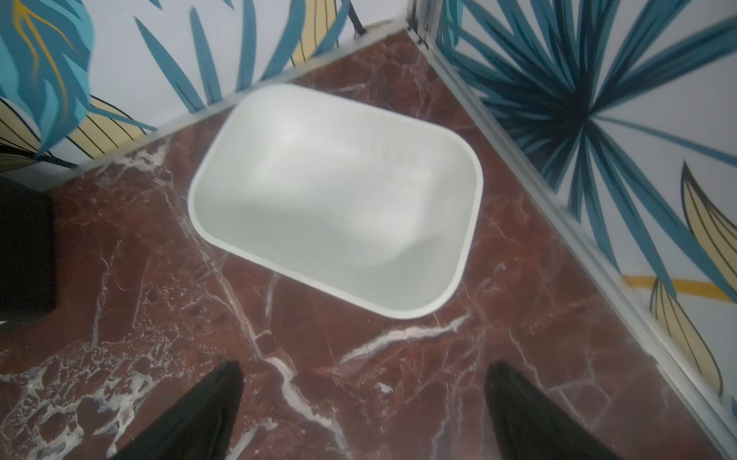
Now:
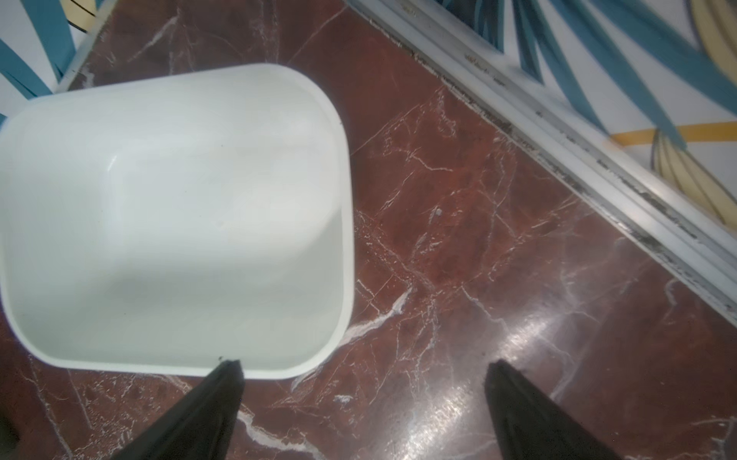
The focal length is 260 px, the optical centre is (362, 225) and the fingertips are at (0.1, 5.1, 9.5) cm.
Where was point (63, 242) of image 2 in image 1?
[235, 166]
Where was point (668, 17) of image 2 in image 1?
[675, 210]
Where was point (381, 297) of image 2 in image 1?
[443, 312]
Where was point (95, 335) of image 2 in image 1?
[227, 229]
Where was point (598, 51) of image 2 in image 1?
[626, 215]
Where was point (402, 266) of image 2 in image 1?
[466, 295]
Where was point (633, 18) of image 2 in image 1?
[655, 203]
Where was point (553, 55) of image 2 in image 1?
[594, 208]
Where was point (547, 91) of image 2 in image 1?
[583, 230]
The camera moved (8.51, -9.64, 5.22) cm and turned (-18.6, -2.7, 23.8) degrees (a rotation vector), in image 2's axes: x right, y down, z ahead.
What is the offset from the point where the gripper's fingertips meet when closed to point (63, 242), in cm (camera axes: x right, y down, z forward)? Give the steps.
Match in image 1: (235, 166)
Lens distortion: small
Corrected for the turn = (235, 166) rotated by (18.6, 2.7, -23.8) degrees = (206, 134)
Parallax in x = 206 - 63 = 143 px
Pixels from centre = 206 - 362 = -156 px
Depth = (focal length · move right - pixels from centre · move ahead) / parallax = (260 · 8.51 - (-156) · 5.22) / 143 = (2212.6 - (-814.32)) / 143 = 3026.92 / 143 = 21.2 cm
Right of the camera ≈ -24.5 cm
Down from the camera ≈ 1.3 cm
Offset = (right, down, depth) - fingertips = (-24.5, 1.3, 21.2) - (0.1, 5.1, 9.5) = (-24.6, -3.8, 11.7) cm
Would closing now pinch that exact spot? no
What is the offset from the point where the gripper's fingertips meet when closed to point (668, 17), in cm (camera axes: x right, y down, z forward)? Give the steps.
Match in image 1: (675, 210)
Lens distortion: small, but non-square pixels can throw off triangulation
Depth ≈ 12.9 cm
Right of the camera ≈ 15.3 cm
Down from the camera ≈ -9.7 cm
Offset = (right, down, depth) - fingertips = (15.3, -9.7, 12.9) - (0.1, 5.1, 9.5) = (15.2, -14.8, 3.4) cm
Would closing now pinch that exact spot? no
